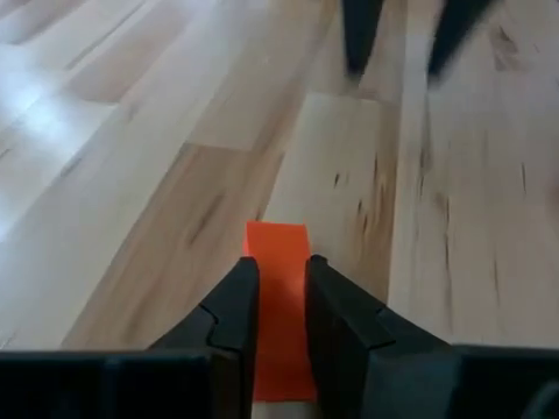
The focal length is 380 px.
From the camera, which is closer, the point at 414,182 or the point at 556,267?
the point at 556,267

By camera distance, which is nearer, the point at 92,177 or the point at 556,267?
the point at 556,267

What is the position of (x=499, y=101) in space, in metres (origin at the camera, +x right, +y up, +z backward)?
(0.101, 0.050, -0.182)

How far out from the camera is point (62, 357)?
1.28 inches

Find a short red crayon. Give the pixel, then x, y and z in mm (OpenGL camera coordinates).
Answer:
(277, 296), at (-1, -22, -97)

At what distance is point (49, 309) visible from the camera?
0.11 metres

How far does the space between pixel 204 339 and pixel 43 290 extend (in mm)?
81

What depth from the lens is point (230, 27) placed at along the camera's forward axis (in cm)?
23.4

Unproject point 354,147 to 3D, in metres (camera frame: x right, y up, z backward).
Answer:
(0.031, 0.026, -0.159)

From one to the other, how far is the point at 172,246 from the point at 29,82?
0.14m

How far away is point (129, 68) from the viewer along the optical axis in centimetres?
20.2

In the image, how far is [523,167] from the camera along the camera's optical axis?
15.3cm

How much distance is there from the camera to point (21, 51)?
0.21 m

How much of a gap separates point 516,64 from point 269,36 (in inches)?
5.24

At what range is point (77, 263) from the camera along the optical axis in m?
0.12

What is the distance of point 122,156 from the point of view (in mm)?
154

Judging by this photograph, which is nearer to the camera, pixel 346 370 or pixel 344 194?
pixel 346 370

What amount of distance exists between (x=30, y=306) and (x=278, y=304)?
0.252 ft
